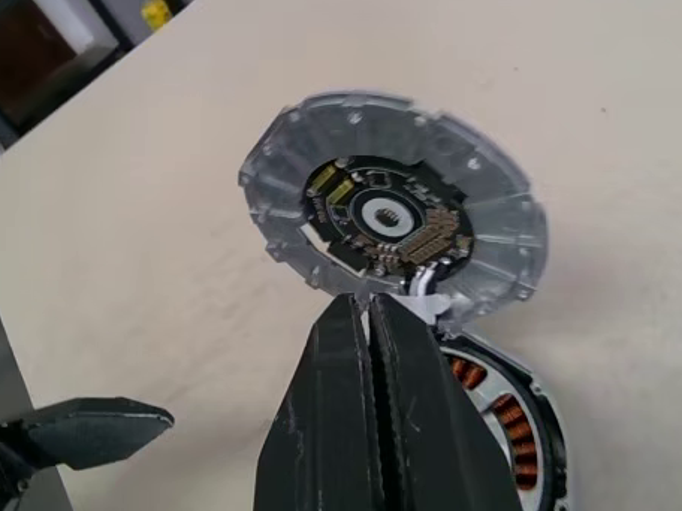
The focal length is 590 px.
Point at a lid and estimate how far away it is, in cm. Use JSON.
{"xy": [374, 193], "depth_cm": 16.9}
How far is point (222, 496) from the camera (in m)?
0.228
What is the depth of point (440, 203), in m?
0.164
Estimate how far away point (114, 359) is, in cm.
31.6
